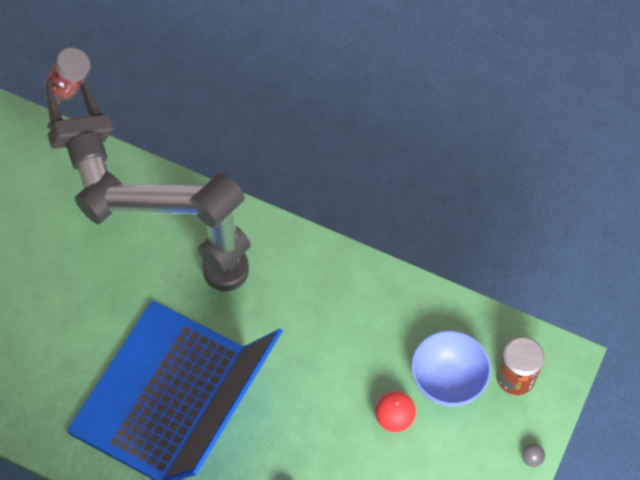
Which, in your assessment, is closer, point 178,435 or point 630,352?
point 178,435

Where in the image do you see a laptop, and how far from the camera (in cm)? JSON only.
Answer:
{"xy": [168, 394], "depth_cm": 273.2}

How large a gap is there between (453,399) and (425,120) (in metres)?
1.26

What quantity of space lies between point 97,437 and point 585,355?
0.92 metres

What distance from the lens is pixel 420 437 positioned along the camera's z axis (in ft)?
8.93

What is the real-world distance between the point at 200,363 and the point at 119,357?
0.15 m

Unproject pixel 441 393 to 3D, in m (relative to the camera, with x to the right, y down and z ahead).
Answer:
(0.224, 0.283, 2.756)

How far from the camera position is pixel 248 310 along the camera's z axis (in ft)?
9.27

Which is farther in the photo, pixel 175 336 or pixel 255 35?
pixel 255 35

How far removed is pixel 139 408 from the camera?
271.7 centimetres

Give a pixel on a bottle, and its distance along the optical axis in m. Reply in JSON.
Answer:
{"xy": [68, 74], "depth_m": 2.698}

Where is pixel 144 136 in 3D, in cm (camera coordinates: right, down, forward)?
(-44.7, -26.4, 380.4)

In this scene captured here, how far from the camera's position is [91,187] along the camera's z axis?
2680 mm

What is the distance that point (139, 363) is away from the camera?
2759 mm

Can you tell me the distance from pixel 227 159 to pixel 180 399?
116.4cm

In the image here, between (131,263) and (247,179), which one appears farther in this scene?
(247,179)

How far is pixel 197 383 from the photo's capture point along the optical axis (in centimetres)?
274.3

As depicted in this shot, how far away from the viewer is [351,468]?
8.826ft

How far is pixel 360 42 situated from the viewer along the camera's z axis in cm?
395.4
